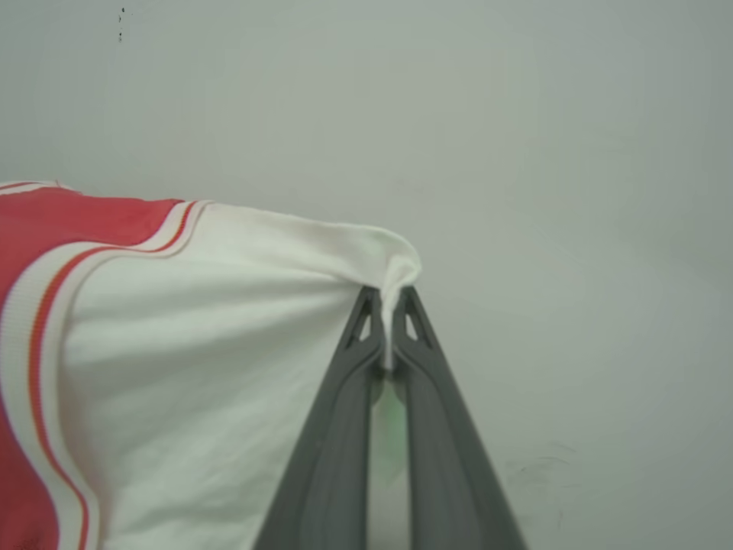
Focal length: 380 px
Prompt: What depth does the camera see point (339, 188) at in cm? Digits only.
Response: 42.1

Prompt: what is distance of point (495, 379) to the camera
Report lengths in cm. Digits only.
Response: 48.0

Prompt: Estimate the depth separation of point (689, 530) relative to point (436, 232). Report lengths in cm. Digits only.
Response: 10.5

